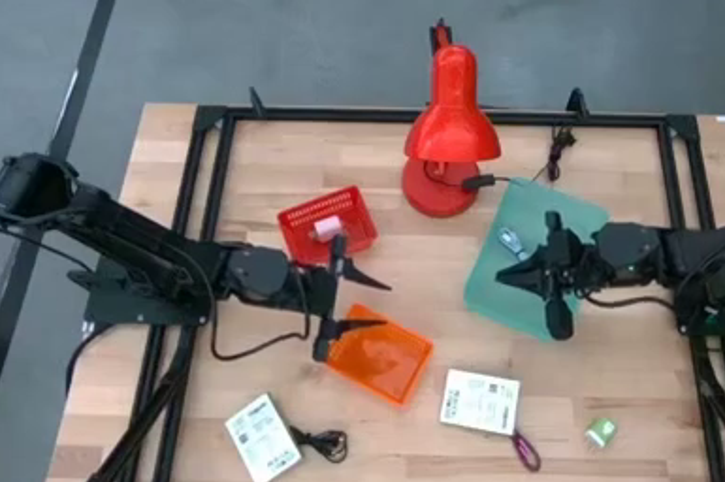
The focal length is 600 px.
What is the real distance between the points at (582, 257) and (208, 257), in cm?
51.0
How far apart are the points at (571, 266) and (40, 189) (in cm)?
66.5
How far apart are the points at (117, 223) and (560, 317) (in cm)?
57.3
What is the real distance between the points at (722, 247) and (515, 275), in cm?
27.6
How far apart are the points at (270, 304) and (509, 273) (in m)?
0.343
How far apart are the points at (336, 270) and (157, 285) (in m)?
0.270
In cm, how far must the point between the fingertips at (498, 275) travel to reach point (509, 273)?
2.1
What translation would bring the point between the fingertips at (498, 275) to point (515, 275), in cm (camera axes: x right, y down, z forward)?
2.3, -0.2, -1.9
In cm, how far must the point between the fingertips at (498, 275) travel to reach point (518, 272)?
3.1
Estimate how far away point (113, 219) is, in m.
0.731
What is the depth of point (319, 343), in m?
0.829
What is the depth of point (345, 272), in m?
0.867
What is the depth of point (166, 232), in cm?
77.8
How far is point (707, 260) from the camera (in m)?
0.775
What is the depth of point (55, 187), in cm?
74.1
